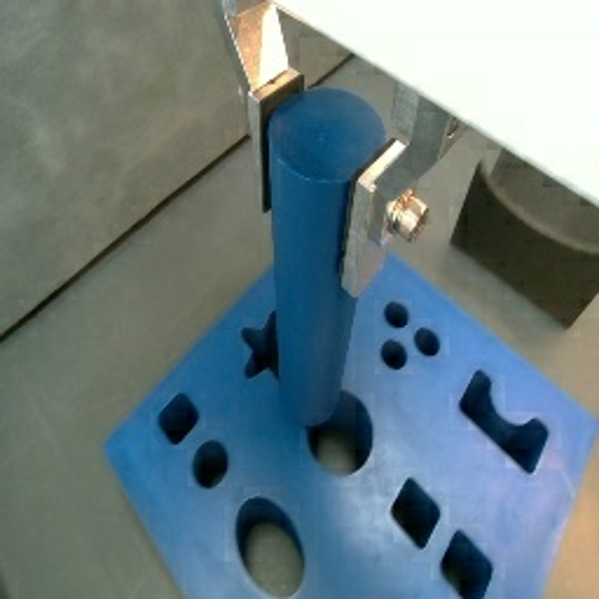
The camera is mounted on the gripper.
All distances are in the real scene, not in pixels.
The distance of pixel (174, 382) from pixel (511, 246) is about 30.1 cm.
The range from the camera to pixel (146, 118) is 38.7 cm.
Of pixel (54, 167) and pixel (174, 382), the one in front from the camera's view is pixel (174, 382).
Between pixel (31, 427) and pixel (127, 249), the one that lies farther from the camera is pixel (127, 249).
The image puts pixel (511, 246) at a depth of 32.9 cm.
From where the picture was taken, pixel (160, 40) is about 39.1 cm away.
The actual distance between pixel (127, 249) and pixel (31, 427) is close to 15.0 cm.
